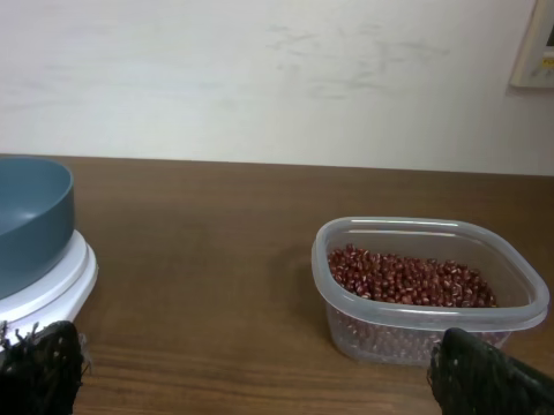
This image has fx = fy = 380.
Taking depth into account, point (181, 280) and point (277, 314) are 10.2 cm apart.
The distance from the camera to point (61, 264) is 31.5 cm.
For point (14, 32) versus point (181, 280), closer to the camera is point (181, 280).
